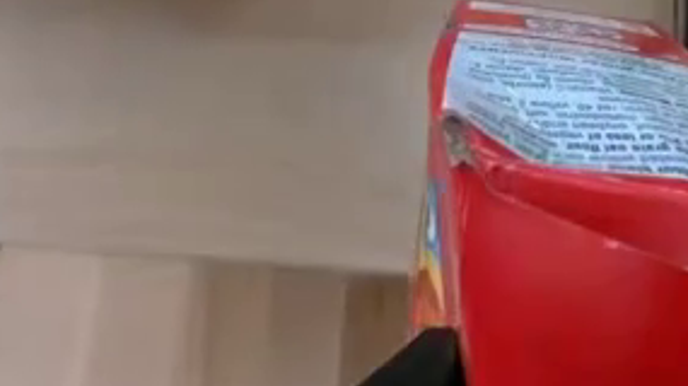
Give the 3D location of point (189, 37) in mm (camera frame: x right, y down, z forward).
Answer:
(-60, -62, 332)

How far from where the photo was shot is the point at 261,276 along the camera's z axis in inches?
18.07

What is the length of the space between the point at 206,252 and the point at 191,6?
0.332 ft

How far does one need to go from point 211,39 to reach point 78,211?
0.08 metres

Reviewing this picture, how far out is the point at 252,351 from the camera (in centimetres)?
44.9

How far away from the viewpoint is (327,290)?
0.45m

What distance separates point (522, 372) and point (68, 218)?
0.28 meters

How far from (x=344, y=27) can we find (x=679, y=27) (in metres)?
0.14

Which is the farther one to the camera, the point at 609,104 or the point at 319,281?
the point at 319,281

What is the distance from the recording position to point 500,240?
6.6 centimetres

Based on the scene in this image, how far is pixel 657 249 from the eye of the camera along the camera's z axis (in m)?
0.06

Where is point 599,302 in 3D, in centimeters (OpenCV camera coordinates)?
(2.1, 0.9, 6.1)

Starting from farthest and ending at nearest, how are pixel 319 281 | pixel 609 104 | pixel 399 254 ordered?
pixel 319 281 > pixel 399 254 > pixel 609 104

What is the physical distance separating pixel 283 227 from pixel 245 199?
19 mm

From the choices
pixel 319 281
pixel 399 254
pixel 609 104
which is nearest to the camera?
pixel 609 104

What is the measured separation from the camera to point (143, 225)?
31.4 centimetres

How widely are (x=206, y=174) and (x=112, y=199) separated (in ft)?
0.12

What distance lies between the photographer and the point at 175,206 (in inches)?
12.42

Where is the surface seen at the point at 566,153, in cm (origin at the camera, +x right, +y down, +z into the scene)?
(1.9, -0.4, 6.6)

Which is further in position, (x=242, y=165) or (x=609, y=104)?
(x=242, y=165)

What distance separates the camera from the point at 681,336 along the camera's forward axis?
58mm

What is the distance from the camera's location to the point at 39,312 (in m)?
0.46

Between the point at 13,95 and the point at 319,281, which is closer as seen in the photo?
the point at 13,95
